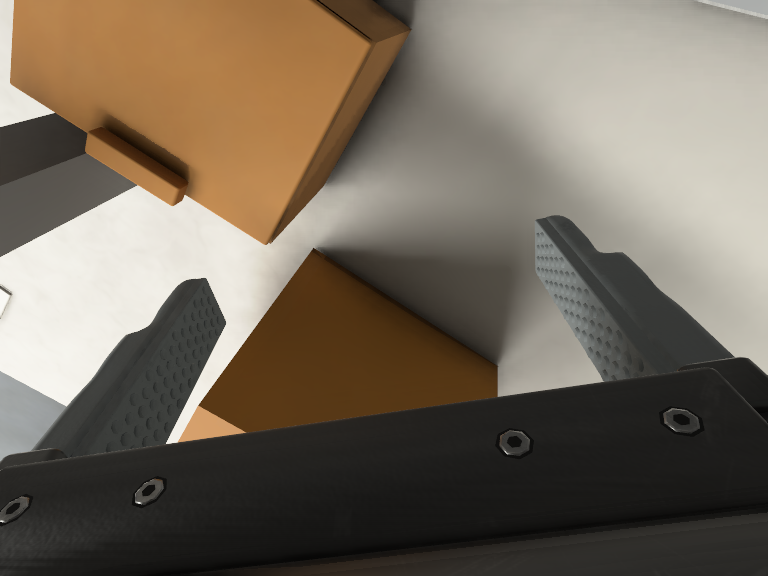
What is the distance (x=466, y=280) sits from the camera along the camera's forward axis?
1.338 feet

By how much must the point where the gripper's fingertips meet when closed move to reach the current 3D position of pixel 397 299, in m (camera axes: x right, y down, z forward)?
(0.018, 0.016, 0.283)

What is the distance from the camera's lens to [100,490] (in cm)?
6.4

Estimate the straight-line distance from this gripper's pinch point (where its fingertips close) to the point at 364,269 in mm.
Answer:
273

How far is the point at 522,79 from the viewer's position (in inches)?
12.26

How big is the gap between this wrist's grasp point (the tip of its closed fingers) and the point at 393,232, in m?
0.249

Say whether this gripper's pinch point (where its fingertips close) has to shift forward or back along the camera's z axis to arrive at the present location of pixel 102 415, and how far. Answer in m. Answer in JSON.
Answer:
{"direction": "back", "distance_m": 0.054}

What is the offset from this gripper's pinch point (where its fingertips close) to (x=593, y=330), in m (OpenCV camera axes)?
(0.055, 0.015, -0.046)

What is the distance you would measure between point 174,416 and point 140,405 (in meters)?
0.015

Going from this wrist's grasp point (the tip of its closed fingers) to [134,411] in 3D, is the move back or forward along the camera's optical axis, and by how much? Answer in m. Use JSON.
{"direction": "back", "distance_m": 0.047}

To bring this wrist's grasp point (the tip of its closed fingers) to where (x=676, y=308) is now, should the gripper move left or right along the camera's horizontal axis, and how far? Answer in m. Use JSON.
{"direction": "right", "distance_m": 0.066}

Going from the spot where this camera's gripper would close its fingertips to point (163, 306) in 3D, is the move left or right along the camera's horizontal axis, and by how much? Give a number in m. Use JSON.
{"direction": "left", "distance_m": 0.064}

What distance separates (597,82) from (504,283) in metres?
0.172

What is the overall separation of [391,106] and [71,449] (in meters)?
0.310

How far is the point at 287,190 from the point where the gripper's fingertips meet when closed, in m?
0.136

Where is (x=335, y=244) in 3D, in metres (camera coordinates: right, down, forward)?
(-0.045, -0.041, 0.416)

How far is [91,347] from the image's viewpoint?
578 millimetres

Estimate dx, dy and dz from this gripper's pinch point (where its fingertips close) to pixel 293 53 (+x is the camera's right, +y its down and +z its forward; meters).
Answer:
(-0.041, -0.113, 0.072)

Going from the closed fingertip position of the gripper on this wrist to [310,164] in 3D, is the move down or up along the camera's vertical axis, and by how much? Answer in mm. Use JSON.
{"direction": "up", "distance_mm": 68}

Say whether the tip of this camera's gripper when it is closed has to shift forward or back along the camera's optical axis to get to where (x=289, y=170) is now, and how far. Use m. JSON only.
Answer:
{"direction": "forward", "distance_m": 0.106}
